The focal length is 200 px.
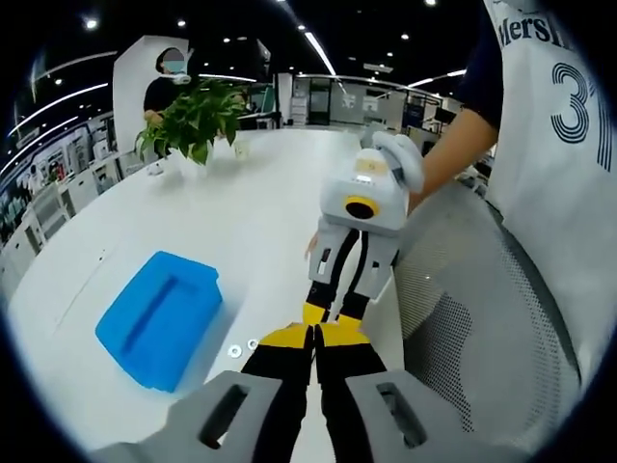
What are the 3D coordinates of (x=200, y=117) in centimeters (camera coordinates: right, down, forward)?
(-31.3, -32.7, 44.7)

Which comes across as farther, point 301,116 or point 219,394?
point 301,116

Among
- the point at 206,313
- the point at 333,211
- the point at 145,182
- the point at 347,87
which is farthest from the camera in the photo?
the point at 347,87

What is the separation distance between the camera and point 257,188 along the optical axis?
53.8 centimetres

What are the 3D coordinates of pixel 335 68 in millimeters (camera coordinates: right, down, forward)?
(700, -4471, 4210)

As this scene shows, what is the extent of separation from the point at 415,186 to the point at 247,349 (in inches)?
9.28

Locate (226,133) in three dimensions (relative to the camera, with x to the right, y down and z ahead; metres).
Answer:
(-0.274, -0.322, 0.566)

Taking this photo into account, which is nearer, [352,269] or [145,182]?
[352,269]

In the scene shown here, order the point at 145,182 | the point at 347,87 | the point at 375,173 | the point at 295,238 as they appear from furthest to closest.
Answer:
the point at 347,87 → the point at 145,182 → the point at 295,238 → the point at 375,173

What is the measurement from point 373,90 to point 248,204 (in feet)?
19.049

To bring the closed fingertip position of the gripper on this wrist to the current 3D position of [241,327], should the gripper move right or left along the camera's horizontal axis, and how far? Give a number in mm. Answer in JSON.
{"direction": "left", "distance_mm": 87}

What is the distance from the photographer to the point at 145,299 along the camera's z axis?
0.678 ft

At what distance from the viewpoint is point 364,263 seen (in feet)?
0.580

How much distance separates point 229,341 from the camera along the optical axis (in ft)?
0.653

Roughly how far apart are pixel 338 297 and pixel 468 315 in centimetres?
18.7

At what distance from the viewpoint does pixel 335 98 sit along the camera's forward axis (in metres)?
4.708

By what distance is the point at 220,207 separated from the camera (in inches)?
17.62

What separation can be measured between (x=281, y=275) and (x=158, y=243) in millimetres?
271

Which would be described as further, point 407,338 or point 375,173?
point 407,338

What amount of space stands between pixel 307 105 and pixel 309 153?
16.731 ft

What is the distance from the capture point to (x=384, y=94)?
14.345 feet

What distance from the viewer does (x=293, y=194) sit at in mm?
513

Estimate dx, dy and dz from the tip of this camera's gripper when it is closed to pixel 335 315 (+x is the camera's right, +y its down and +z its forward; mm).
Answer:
(27, 45, 122)

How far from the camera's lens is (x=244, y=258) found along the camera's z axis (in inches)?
12.45

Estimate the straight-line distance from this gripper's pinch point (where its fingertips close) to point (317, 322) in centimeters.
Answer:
6.0

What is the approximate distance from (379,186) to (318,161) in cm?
69.0

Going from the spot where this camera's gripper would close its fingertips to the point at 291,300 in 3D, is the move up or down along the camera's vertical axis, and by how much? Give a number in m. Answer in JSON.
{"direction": "down", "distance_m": 0.031}
